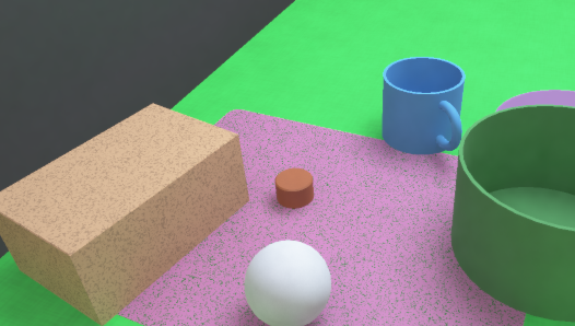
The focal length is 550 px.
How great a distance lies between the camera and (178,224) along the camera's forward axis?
1.585 ft

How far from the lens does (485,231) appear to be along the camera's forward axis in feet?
1.333

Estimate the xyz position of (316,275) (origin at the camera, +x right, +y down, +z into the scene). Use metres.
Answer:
(0.021, 0.082, 0.397)

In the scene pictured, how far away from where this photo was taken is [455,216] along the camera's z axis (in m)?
0.459

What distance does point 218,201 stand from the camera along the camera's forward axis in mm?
518

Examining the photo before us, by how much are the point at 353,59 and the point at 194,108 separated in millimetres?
246

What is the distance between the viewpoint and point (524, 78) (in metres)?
0.720

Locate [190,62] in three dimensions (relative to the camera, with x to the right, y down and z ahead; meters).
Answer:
(-0.171, -0.177, 0.992)

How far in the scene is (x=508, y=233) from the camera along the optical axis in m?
0.386

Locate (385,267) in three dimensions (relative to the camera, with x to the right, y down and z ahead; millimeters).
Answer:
(85, 91, 469)

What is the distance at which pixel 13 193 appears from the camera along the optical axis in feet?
1.529

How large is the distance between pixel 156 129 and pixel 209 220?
10.0 cm

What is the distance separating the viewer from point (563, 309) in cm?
39.9

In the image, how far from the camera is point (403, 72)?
2.067 feet

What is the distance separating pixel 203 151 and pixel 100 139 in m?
0.105
